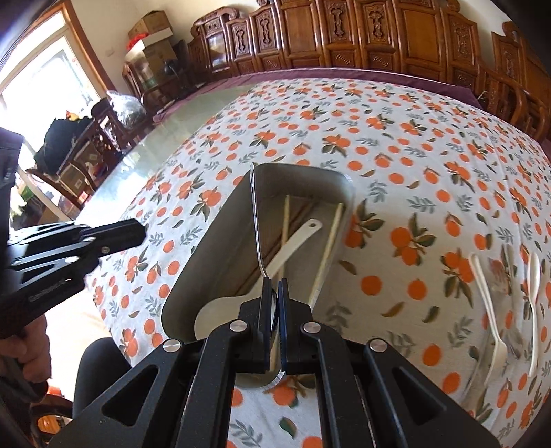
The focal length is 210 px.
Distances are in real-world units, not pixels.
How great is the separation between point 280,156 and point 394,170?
17.9cm

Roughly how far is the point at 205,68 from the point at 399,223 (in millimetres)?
1935

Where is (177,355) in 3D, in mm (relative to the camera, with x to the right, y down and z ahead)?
(-35, 45, 62)

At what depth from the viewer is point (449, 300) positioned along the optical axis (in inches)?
5.83

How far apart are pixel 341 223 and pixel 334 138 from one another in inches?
7.16

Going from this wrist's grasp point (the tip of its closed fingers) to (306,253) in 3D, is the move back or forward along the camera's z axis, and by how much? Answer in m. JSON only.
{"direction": "forward", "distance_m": 0.093}

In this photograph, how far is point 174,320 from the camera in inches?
6.84

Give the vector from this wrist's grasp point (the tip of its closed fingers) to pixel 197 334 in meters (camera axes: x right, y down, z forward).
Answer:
(-0.074, 0.060, 0.048)

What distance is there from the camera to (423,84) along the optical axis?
0.615 meters

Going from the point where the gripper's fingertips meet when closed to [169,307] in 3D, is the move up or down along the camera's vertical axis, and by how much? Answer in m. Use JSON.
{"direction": "down", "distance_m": 0.034}

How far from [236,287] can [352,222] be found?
0.484 feet

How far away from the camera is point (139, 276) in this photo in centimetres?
27.2

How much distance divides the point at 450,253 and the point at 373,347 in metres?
0.191

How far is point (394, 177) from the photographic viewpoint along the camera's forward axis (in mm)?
246

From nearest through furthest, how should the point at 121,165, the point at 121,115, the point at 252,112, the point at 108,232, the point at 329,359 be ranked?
the point at 329,359
the point at 108,232
the point at 252,112
the point at 121,165
the point at 121,115

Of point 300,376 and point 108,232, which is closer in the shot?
point 108,232

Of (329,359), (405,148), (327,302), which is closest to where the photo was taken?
(329,359)

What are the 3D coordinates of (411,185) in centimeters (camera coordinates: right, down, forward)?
(18.0, -6.1, 23.2)

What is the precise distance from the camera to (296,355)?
7.0 centimetres

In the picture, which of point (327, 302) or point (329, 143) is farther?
point (329, 143)

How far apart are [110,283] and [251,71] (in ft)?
5.099

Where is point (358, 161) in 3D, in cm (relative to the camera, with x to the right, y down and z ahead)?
(12.3, -10.4, 28.0)

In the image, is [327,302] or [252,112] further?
[252,112]

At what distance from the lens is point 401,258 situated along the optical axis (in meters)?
0.189

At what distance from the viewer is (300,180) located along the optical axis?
238 millimetres

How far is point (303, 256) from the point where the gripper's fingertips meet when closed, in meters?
0.097

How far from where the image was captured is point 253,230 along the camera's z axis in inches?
10.16
